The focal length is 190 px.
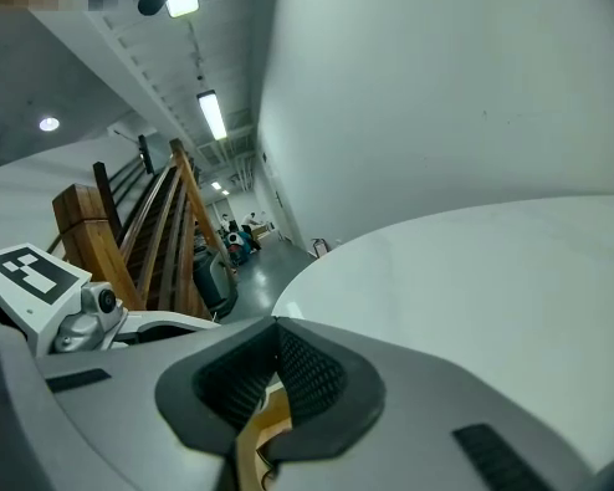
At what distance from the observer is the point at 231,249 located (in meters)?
3.917

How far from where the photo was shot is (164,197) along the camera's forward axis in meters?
1.485

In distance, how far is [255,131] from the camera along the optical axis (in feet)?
8.971

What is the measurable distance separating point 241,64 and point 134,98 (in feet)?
3.974

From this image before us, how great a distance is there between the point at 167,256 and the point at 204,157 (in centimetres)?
288.9

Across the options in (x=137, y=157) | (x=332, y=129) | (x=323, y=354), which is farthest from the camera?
(x=137, y=157)

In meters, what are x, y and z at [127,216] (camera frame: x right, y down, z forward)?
(-3.020, -0.426, 2.305)

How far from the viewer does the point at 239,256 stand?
12.892ft

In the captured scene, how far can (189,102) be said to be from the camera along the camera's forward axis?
1.668 m

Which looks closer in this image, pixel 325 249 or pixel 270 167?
pixel 325 249

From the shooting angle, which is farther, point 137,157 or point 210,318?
point 137,157

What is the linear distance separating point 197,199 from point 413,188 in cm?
258.5

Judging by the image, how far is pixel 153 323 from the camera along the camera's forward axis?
0.118 metres

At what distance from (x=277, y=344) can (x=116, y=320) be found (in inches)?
4.67

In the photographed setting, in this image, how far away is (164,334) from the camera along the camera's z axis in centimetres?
12.5

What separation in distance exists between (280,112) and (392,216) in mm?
1457

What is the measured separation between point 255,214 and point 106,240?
4.194 m

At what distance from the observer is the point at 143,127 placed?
2733 millimetres

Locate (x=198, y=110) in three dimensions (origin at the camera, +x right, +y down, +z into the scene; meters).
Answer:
(-1.442, -1.841, 1.898)

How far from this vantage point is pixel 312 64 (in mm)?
781

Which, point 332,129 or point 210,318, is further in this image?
point 210,318

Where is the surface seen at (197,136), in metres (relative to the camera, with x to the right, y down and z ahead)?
(-1.838, -1.853, 2.524)

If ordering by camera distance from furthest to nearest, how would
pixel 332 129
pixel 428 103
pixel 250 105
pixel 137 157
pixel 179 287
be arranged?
1. pixel 137 157
2. pixel 250 105
3. pixel 179 287
4. pixel 332 129
5. pixel 428 103
